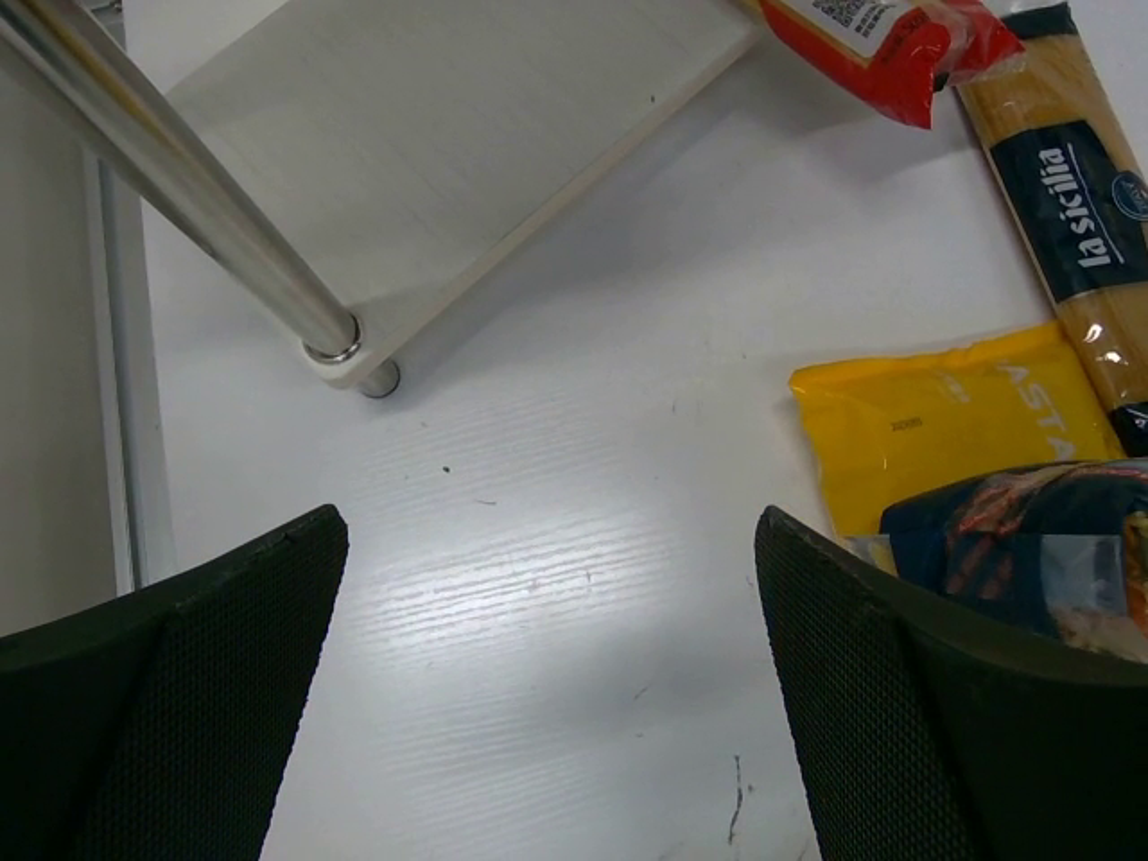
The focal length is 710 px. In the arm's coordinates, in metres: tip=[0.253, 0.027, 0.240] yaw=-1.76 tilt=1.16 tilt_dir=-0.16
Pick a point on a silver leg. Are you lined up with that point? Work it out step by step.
Silver leg: pixel (54, 45)
Where the gripper would land if lowered straight down: (586, 591)
Gap right in the image ≈ -0.110 m
Gap up in the image ≈ 0.102 m
Image right, in the arm's axes = (cos(yaw), sin(yaw)) = (cos(-1.76), sin(-1.76)) = (-0.188, -0.982)
Image up, in the arm's axes = (-sin(yaw), cos(yaw)) = (0.982, -0.188)
Move = gap right × image right + gap up × image up = -0.110 × (-0.188, -0.982) + 0.102 × (0.982, -0.188) = (0.121, 0.089) m
Target = tip + move = (0.253, 0.027) + (0.121, 0.089) = (0.374, 0.116) m
Length of the move = √(0.121² + 0.089²) = 0.150 m
Lined up (within 0.02 m)? 0.150 ≥ 0.02, so no
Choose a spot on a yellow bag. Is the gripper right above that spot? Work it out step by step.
Yellow bag: pixel (899, 429)
Where the gripper would land if lowered straight down: (586, 591)
Gap right in the image ≈ 0.150 m
Gap up in the image ≈ 0.073 m
Image right, in the arm's axes = (cos(yaw), sin(yaw)) = (cos(-1.76), sin(-1.76)) = (-0.188, -0.982)
Image up, in the arm's axes = (-sin(yaw), cos(yaw)) = (0.982, -0.188)
Move = gap right × image right + gap up × image up = 0.150 × (-0.188, -0.982) + 0.073 × (0.982, -0.188) = (0.043, -0.161) m
Target = tip + move = (0.253, 0.027) + (0.043, -0.161) = (0.296, -0.134) m
Length of the move = √(0.043² + (-0.161)²) = 0.167 m
Lined up (within 0.02 m)? 0.167 ≥ 0.02, so no
